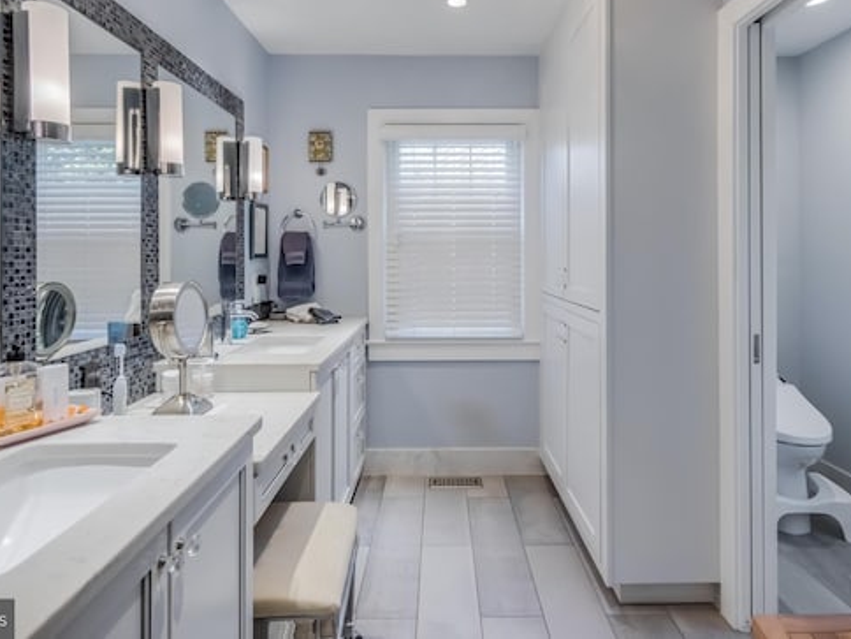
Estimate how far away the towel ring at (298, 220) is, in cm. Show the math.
Edges: (280, 227), (317, 227)
Real size ≈ 23.0 cm
Size in pixels = 317 - 280 = 37 px
Focal length ≈ 590 px
Depth = focal length * real size / size in pixels = 590 * 23.0 / 37 = 366.8 cm
